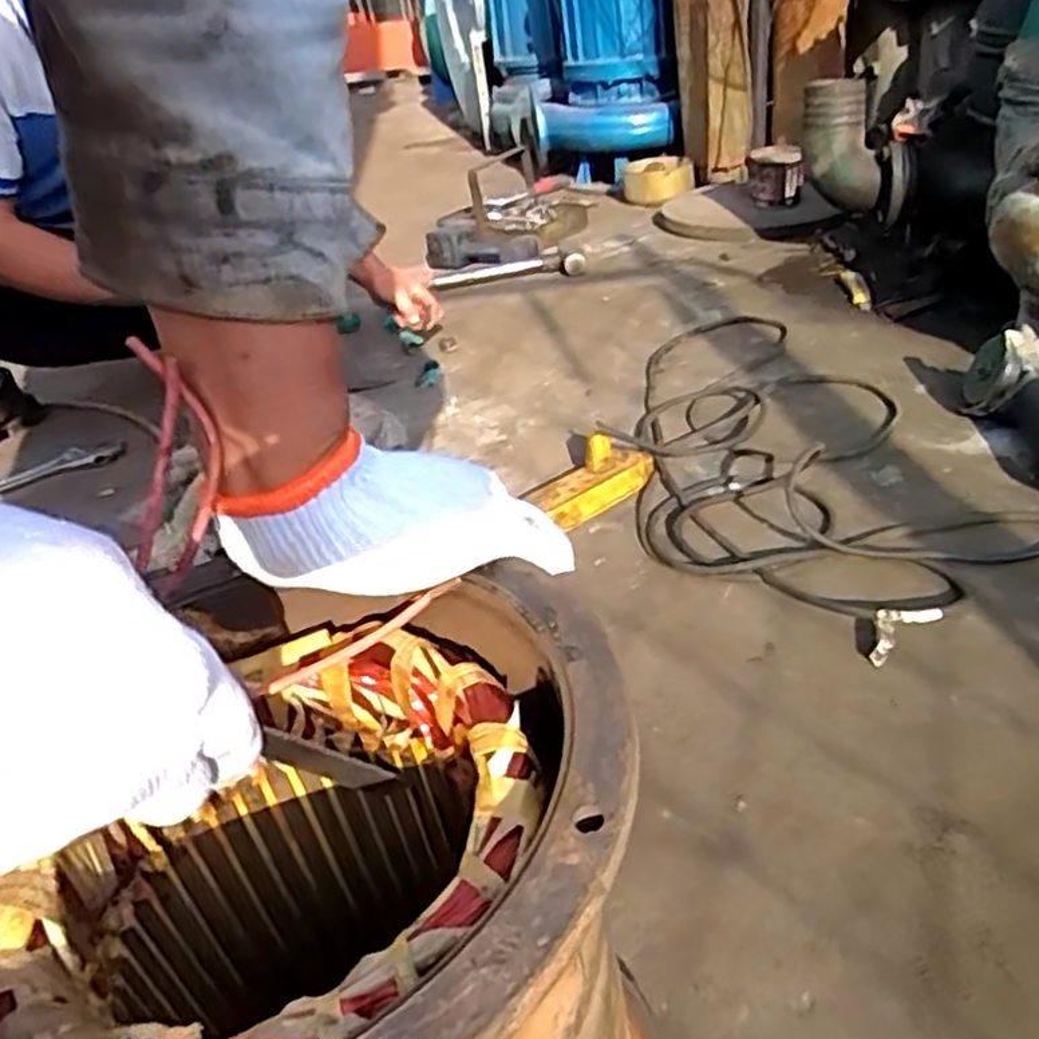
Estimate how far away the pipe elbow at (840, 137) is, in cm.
159.5
